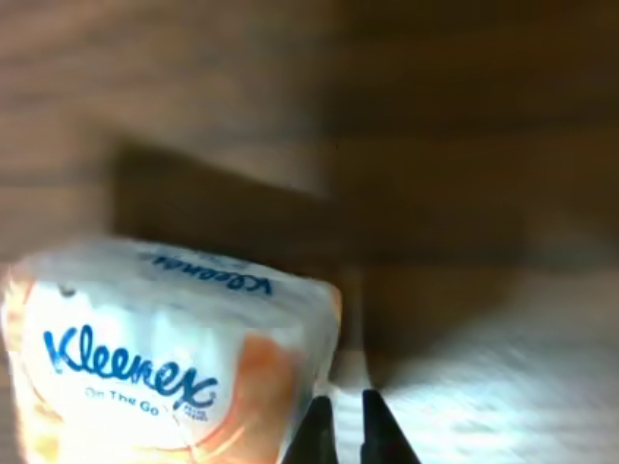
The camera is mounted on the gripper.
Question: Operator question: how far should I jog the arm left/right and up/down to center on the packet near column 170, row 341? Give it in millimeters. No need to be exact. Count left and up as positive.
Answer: 27, 25

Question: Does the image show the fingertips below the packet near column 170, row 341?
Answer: yes

